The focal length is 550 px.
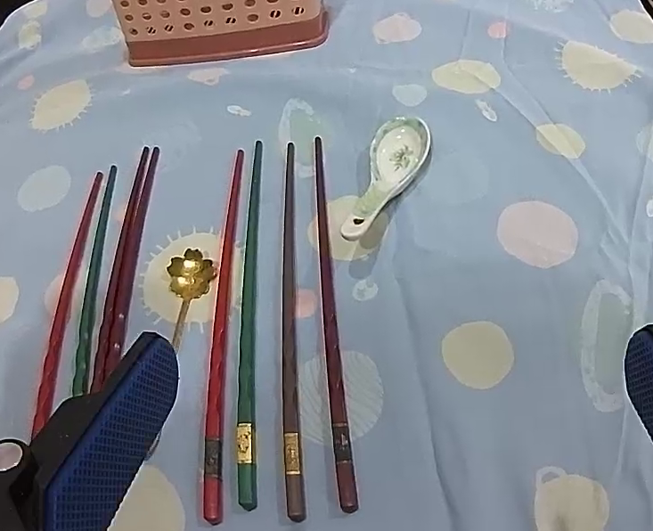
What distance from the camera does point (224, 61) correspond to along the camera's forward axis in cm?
44.3

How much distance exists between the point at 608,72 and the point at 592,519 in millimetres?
324

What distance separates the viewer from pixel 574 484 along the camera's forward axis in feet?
0.692

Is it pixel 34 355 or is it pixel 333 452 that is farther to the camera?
pixel 34 355

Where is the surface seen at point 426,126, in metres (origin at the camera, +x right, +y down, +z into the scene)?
(0.066, -0.092, 0.354)

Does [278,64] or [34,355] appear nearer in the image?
[34,355]

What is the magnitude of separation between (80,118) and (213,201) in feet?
0.563

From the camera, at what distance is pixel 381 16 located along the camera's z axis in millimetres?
458

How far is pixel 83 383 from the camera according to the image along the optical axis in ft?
0.895

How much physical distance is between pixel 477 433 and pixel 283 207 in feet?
0.582

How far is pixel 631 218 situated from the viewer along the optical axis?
0.289 metres

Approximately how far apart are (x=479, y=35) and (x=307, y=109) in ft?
0.540

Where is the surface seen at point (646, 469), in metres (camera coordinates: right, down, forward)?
(0.138, 0.097, 0.206)

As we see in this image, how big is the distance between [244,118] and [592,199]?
24.7cm

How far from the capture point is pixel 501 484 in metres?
0.218

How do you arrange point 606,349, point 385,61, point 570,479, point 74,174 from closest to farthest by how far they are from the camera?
point 570,479, point 606,349, point 74,174, point 385,61

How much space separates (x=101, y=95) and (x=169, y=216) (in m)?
0.169

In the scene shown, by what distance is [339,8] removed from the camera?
474mm

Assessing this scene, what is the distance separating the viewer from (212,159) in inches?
14.64

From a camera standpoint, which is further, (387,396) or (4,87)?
(4,87)

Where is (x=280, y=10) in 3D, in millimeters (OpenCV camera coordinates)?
(-43, -206, 418)

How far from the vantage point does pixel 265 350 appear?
10.93 inches

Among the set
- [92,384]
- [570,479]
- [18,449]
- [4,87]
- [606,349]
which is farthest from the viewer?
[4,87]
